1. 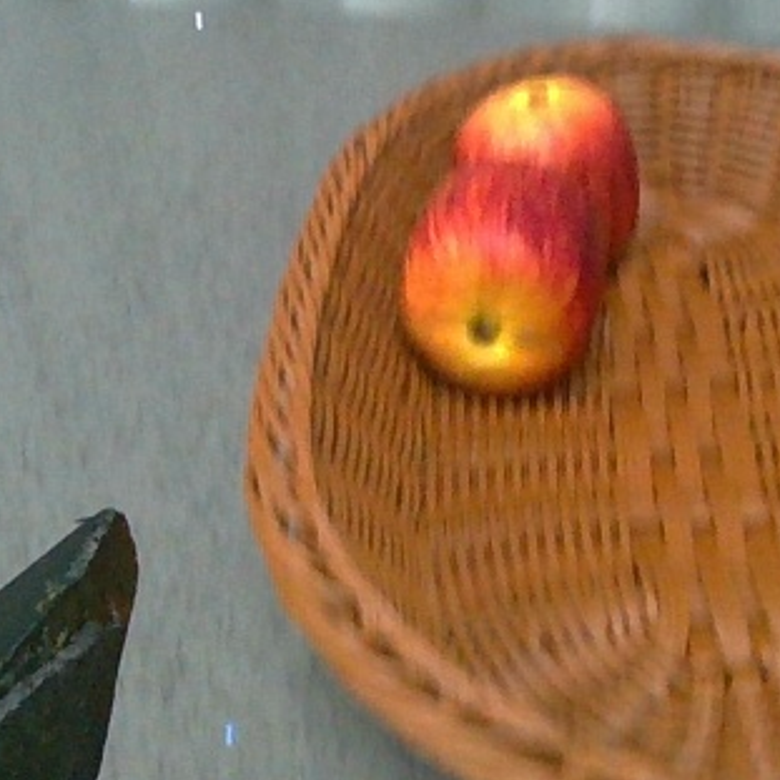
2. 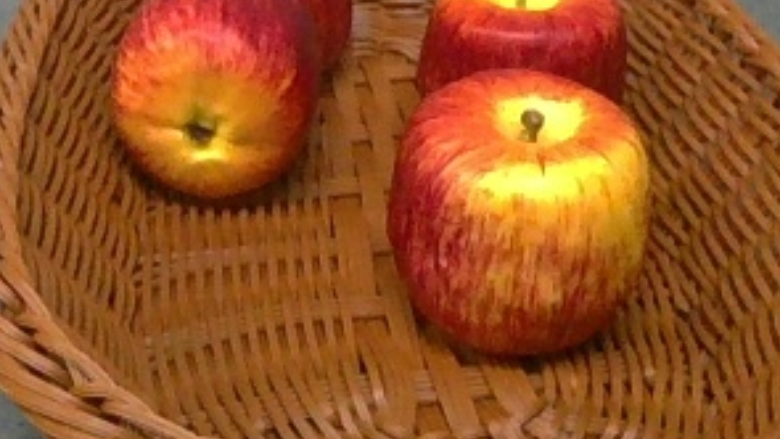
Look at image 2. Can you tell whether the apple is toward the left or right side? Right.
